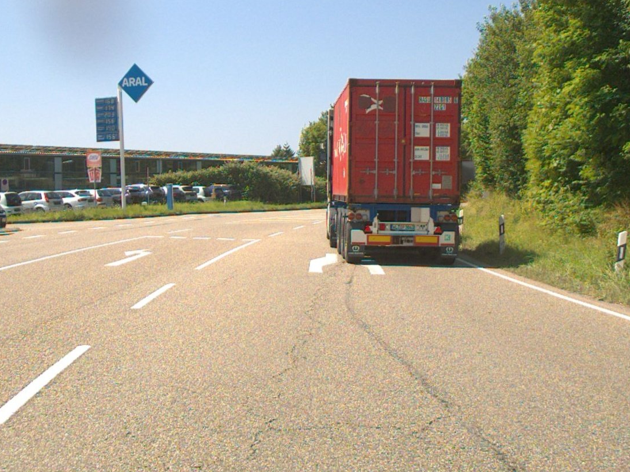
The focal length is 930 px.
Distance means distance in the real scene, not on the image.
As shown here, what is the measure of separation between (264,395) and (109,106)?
45.6 meters

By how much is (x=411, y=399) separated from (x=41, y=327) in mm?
4883

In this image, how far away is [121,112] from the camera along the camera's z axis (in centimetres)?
5056

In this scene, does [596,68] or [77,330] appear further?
[596,68]

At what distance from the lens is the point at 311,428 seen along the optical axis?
6250 mm

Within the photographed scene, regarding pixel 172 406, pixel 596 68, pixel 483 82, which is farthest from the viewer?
pixel 483 82

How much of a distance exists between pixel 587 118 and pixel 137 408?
19.5 meters

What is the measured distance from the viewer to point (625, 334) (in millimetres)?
10831

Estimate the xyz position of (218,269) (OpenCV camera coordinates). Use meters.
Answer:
(-1.91, 0.63, 18.40)

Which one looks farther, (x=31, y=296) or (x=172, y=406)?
(x=31, y=296)

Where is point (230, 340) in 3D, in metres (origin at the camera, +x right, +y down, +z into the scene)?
(-0.89, 1.04, 9.81)

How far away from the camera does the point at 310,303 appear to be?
43.5 ft

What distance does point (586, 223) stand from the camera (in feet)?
81.0

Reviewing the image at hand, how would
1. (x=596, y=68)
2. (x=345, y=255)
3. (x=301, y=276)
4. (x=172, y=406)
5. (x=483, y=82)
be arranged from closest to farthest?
(x=172, y=406)
(x=301, y=276)
(x=345, y=255)
(x=596, y=68)
(x=483, y=82)

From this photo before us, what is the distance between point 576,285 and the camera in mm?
16159

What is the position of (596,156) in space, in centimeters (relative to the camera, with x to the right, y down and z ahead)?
(690, -189, 2336)

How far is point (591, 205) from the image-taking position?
26.6 metres

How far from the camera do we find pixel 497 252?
2354cm

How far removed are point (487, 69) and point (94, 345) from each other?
3513cm

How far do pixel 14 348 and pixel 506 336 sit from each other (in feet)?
17.2

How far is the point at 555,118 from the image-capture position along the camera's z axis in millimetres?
27413

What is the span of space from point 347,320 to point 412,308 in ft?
5.62

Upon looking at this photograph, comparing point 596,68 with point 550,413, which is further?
point 596,68
